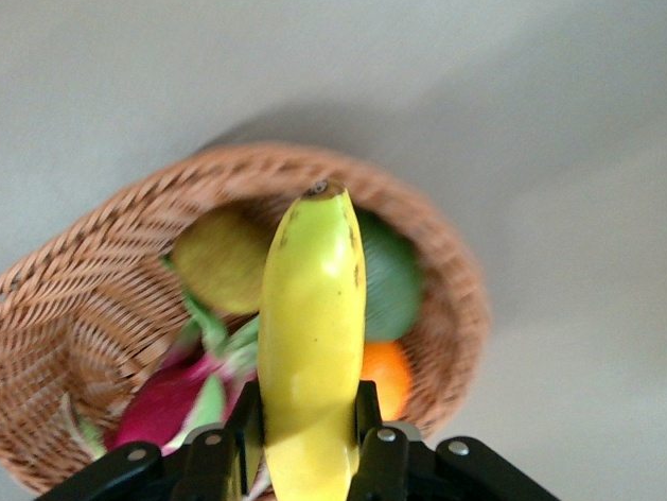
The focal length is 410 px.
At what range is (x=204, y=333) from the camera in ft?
0.933

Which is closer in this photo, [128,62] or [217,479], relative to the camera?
[217,479]

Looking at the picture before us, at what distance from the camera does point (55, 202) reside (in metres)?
0.271

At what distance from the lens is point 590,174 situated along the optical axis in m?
0.265

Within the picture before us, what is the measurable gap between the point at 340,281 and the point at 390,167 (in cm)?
15.3

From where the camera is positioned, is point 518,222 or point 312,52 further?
point 518,222

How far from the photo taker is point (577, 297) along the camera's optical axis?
30.5cm

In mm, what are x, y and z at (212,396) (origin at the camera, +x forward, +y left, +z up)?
(253, 75, -90)

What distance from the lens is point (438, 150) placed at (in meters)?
0.258

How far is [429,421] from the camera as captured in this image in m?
0.265

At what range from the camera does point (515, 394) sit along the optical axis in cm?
34.4

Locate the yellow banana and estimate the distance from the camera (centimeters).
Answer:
[312,326], 12.9 centimeters

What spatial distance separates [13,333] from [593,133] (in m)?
0.382

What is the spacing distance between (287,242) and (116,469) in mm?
75

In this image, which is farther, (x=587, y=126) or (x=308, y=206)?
(x=587, y=126)

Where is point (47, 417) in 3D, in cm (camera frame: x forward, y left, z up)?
(29.7, 20.9, -12.2)

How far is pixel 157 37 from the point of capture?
0.232m

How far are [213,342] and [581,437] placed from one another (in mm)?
337

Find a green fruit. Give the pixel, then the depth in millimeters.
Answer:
(392, 277), 215 millimeters

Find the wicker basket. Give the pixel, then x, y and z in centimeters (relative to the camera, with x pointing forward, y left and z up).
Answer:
[79,304], at (28.6, 17.8, -3.8)
